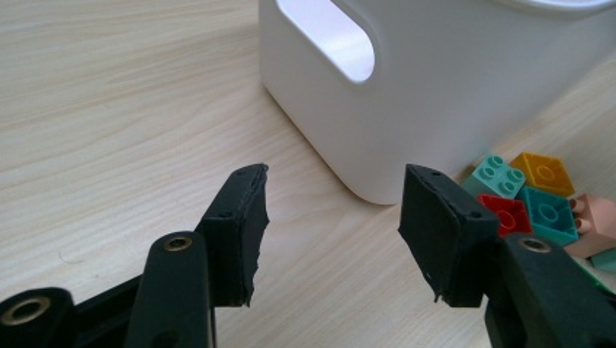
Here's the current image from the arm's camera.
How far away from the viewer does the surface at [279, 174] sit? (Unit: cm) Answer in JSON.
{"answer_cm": 22.2}
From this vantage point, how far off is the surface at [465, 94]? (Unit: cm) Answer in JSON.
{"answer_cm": 12.6}
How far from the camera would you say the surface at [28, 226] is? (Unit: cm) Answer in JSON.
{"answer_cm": 17.7}
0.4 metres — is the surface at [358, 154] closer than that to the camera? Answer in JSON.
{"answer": true}
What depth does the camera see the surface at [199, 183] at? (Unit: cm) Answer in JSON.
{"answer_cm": 20.9}
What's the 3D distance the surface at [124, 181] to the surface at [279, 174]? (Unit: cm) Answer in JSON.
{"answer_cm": 10.0}
